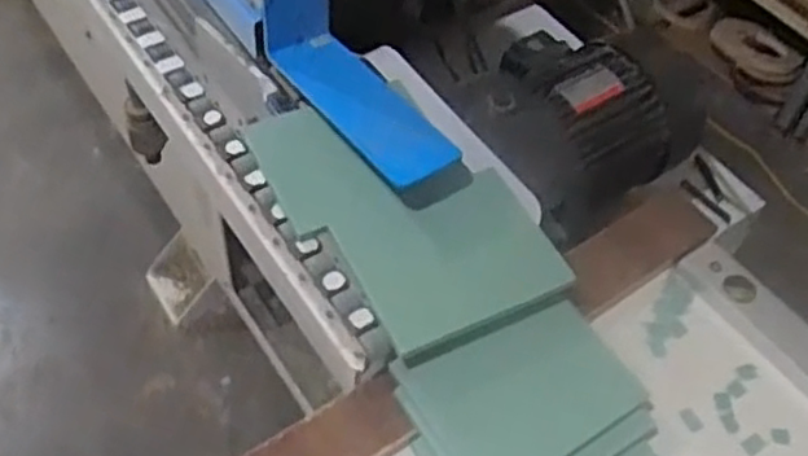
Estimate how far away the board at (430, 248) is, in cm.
87.2
